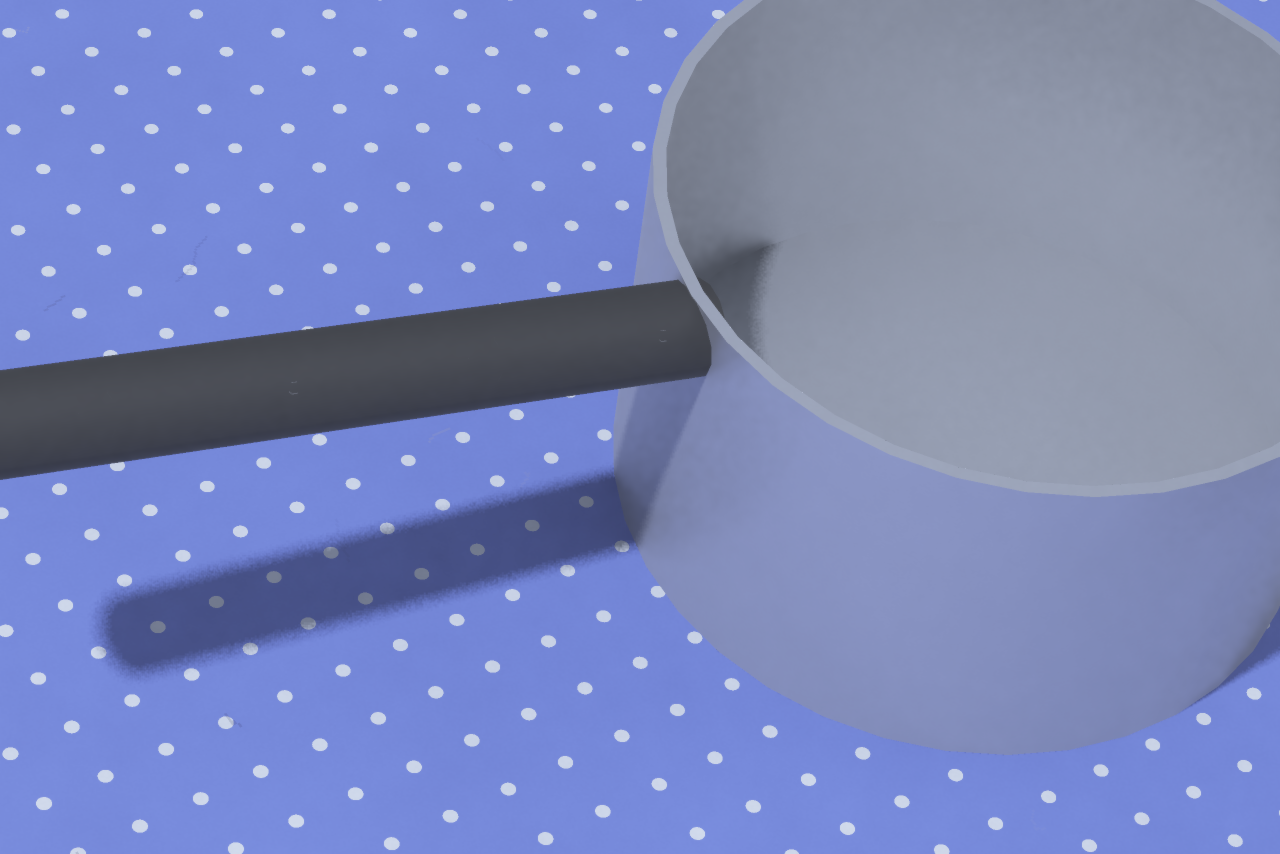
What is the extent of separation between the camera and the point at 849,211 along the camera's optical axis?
106.3 centimetres

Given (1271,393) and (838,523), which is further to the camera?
(1271,393)

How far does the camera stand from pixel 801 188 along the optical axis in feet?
3.438

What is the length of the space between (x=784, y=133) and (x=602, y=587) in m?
0.123

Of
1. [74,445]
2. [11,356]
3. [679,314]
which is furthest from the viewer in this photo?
[11,356]

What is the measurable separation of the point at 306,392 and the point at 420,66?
0.235 meters

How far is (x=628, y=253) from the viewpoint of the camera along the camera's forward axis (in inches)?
41.57

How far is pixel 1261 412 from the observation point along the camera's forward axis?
40.99 inches

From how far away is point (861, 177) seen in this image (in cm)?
105.4

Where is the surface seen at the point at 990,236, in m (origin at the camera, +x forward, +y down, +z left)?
(1.069, -0.048, -0.087)

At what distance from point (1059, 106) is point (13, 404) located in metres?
0.309

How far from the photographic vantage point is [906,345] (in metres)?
1.042

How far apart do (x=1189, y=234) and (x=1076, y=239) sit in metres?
0.034

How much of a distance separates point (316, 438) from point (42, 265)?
8.3 centimetres

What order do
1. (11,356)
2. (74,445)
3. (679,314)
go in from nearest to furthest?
(74,445) < (679,314) < (11,356)

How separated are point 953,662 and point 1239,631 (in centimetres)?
7.4

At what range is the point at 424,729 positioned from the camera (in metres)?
0.954

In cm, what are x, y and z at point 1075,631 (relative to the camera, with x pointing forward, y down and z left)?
(93.5, 4.5, -9.5)

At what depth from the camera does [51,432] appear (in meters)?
0.843

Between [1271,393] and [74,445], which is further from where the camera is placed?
[1271,393]

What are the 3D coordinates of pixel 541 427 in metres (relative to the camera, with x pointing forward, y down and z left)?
(1.016, 0.000, 0.023)

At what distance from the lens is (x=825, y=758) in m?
0.962
